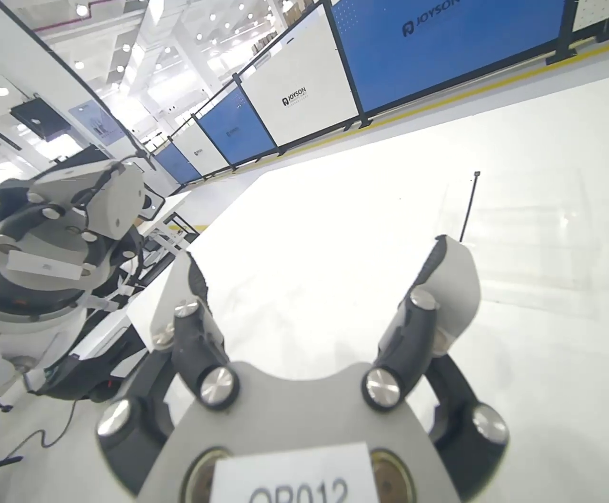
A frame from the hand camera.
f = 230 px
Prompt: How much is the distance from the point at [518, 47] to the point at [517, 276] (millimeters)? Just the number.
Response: 2270

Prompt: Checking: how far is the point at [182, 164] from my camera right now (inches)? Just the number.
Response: 172.4

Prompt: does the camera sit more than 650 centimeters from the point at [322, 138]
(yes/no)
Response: no

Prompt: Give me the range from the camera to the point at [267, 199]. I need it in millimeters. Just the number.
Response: 568

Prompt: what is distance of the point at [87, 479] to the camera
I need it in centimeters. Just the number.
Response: 108.1

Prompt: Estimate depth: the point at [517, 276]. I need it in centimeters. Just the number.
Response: 17.8

